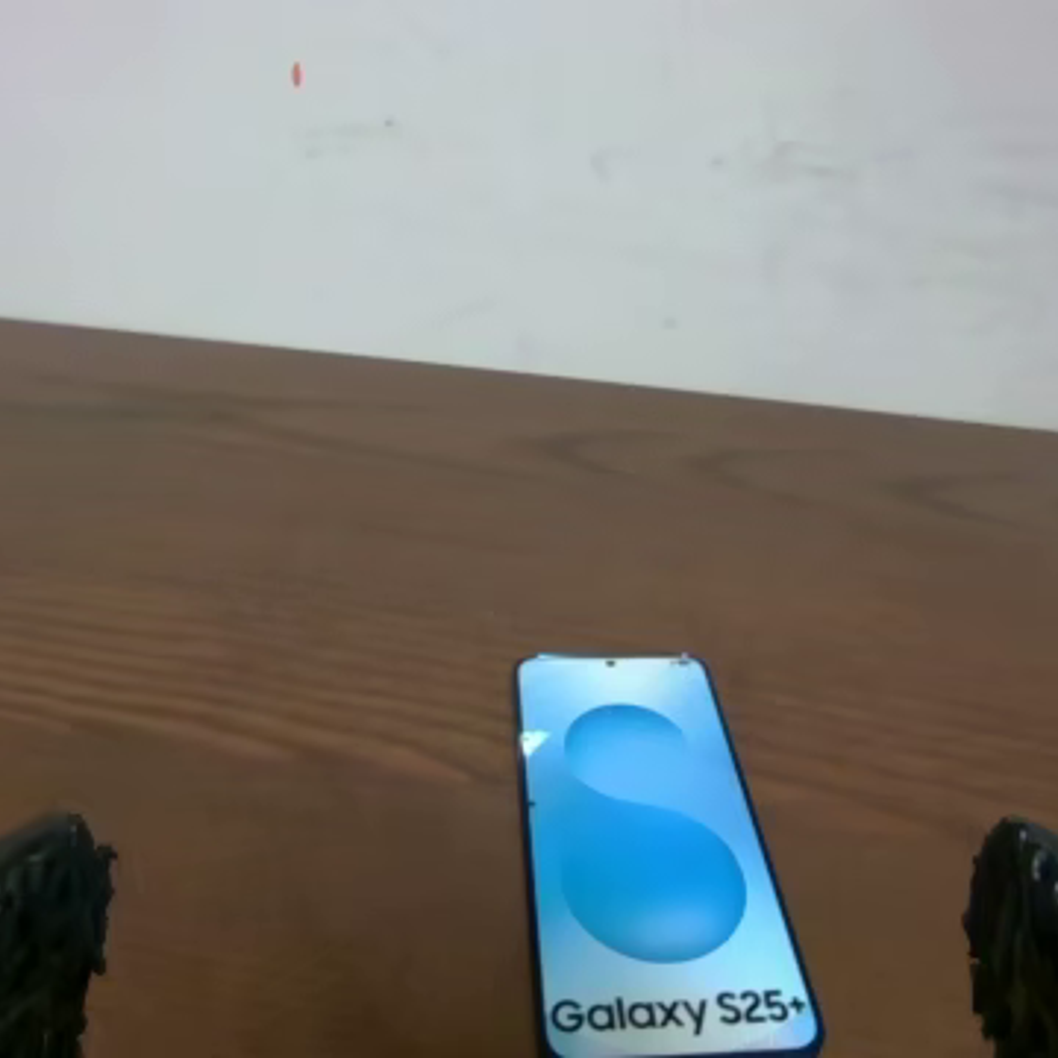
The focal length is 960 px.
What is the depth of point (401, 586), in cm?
41.8
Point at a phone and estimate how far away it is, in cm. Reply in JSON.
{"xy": [662, 938], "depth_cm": 27.0}
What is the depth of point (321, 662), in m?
0.37
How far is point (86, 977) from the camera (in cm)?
9.2
